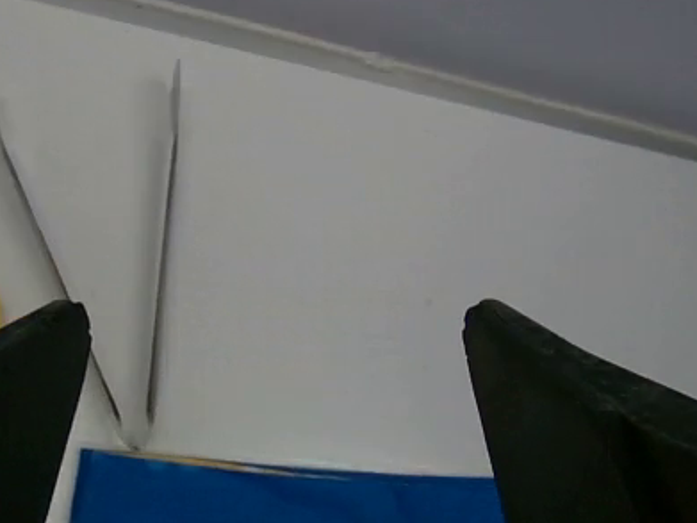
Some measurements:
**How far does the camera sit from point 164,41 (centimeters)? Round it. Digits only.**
54

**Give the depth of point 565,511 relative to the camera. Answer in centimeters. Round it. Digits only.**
10

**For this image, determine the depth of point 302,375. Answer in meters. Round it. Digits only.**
0.48

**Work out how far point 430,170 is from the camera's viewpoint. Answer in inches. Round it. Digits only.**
23

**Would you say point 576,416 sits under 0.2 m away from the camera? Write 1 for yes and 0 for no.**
1

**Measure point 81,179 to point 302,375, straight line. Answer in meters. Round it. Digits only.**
0.20

